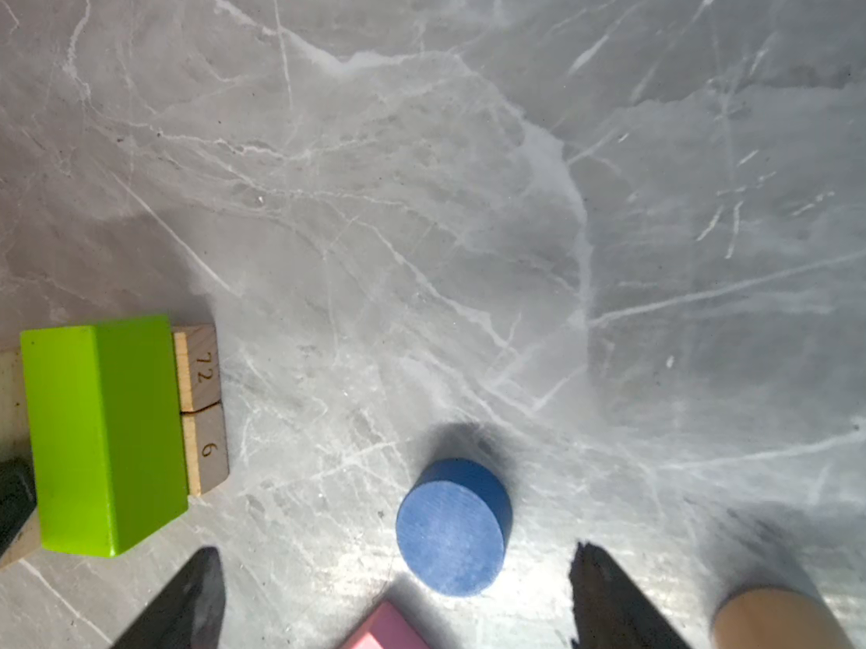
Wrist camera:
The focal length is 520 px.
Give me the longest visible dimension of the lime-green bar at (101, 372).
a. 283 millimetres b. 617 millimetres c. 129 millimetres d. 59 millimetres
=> d
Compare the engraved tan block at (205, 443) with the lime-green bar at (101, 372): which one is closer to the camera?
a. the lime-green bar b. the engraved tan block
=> a
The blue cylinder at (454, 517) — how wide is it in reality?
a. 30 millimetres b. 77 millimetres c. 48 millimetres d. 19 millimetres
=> a
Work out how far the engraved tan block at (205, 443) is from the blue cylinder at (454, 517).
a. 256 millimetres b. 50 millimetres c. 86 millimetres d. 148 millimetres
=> c
